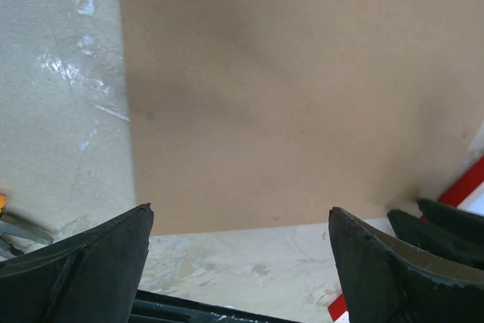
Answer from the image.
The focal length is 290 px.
Euclidean distance to the plain brown backing board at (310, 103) from fingertips ... 10.6 cm
